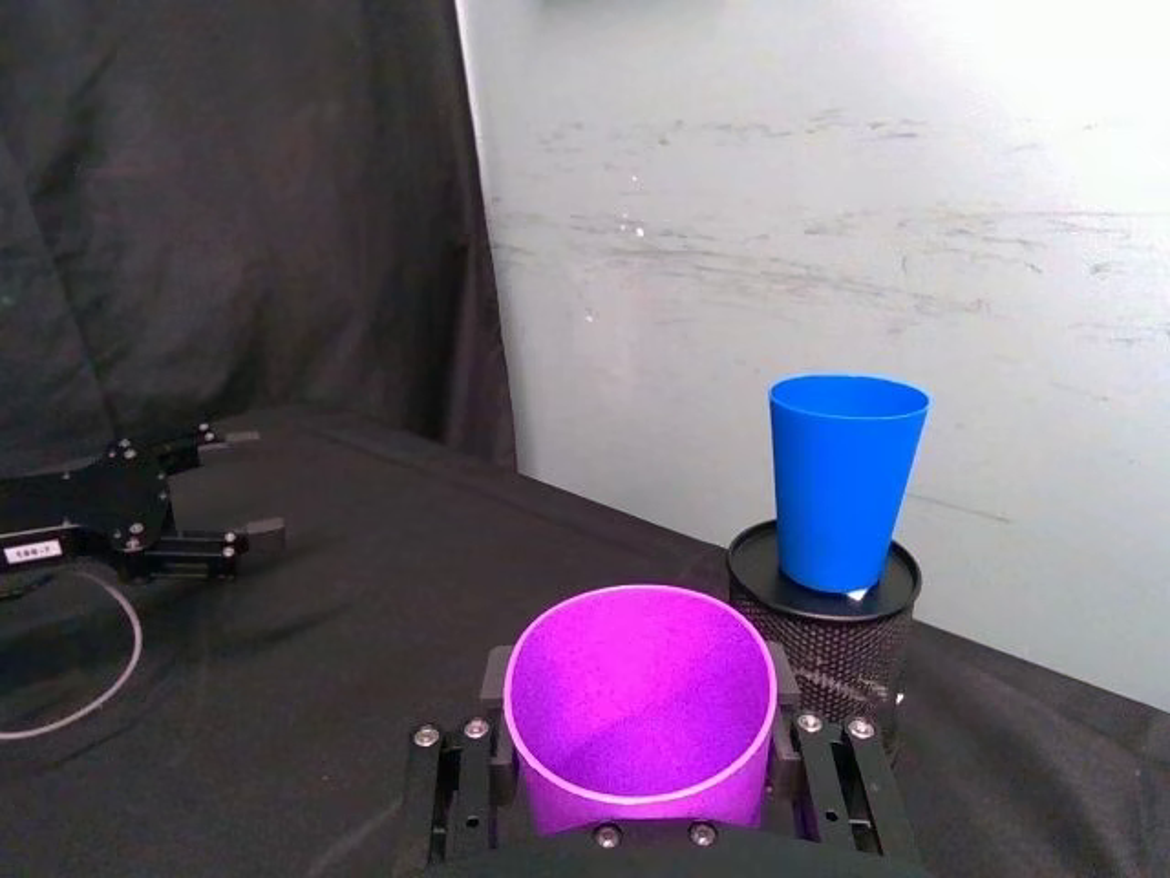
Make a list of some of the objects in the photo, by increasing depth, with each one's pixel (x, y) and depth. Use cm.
1. blue plastic cup: [845, 449], 27.4 cm
2. black mesh container: [845, 655], 29.4 cm

